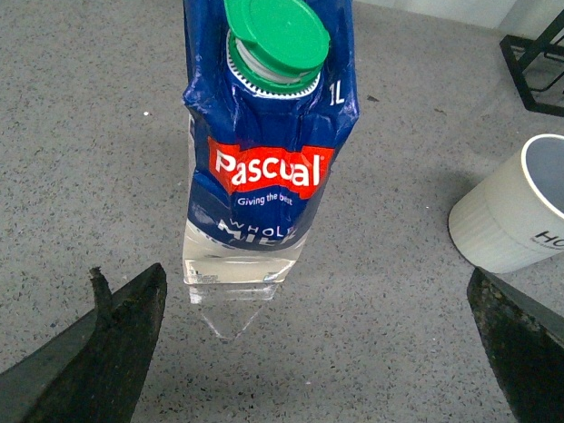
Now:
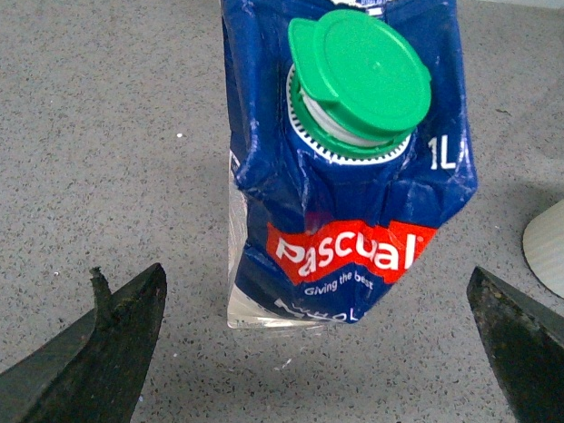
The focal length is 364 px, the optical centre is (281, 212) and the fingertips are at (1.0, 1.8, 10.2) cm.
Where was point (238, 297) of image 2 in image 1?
[190, 233]
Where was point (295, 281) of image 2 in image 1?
[229, 190]
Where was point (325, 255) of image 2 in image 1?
[254, 173]
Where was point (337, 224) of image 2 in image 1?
[264, 149]
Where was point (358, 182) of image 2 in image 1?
[278, 113]
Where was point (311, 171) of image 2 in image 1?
[241, 100]
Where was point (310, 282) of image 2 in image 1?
[241, 192]
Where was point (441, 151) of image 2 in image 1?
[336, 91]
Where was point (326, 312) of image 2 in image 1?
[257, 226]
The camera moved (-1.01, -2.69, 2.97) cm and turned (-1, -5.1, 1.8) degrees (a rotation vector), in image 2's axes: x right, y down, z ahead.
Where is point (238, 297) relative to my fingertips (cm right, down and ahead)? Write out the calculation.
Same point in image 1: (190, 233)
Lens distortion: small
Corrected for the turn = (190, 233) rotated by (1, 5.1, -1.8) degrees = (224, 229)
Parallax in y = 229 - 297 = -68 px
Pixels from centre = 229 - 212 = 17 px
Depth = (focal length * move down - pixels from centre * move ahead) / parallax = (364 * (-2.69) - 17 * 2.97) / (-68) = (-979.16 - 50.49) / (-68) = -1029.65 / (-68) = 15.1 cm
Right of the camera = (x - centre x) * depth / focal length = (238 - 281) * 15.1 / 364 = -1.8 cm
Down from the camera = (y - centre y) * depth / focal length = (297 - 212) * 15.1 / 364 = 3.5 cm
Offset = (right, down, depth) - fingertips = (-1.8, 3.5, 15.1) - (1.0, 1.8, 10.2) = (-2.8, 1.7, 4.9) cm
Is that point where the fingertips would close? no
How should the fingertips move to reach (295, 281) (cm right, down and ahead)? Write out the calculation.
Same point in image 1: (229, 190)
Lens distortion: small
Corrected for the turn = (229, 190) rotated by (1, 5.1, -1.8) degrees = (261, 185)
Parallax in y = 185 - 281 = -96 px
Pixels from centre = 185 - 212 = -27 px
Depth = (focal length * move down - pixels from centre * move ahead) / parallax = (364 * (-2.69) - (-27) * 2.97) / (-96) = (-979.16 - (-80.19)) / (-96) = -898.97 / (-96) = 9.4 cm
Right of the camera = (x - centre x) * depth / focal length = (295 - 281) * 9.4 / 364 = 0.4 cm
Down from the camera = (y - centre y) * depth / focal length = (281 - 212) * 9.4 / 364 = 1.8 cm
Offset = (right, down, depth) - fingertips = (0.4, 1.8, 9.4) - (1.0, 1.8, 10.2) = (-0.6, 0.0, -0.8) cm
Is that point where the fingertips would close? yes
